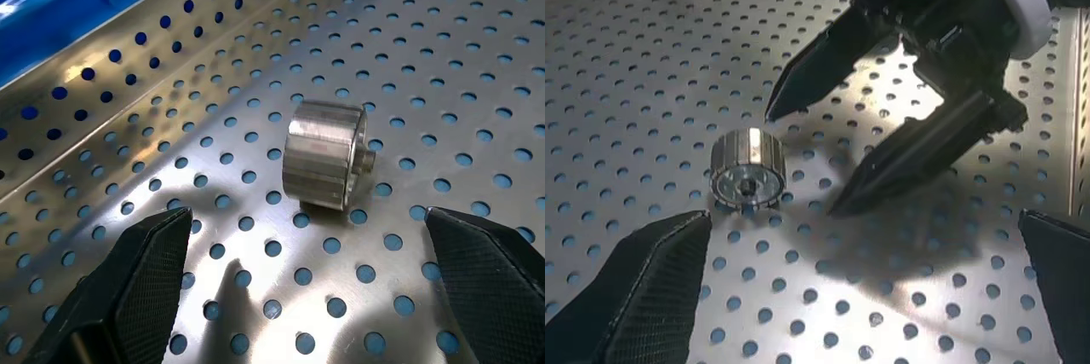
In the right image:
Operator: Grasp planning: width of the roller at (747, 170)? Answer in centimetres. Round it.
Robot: Roughly 3 cm.
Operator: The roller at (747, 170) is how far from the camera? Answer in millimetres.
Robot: Roughly 207 mm.
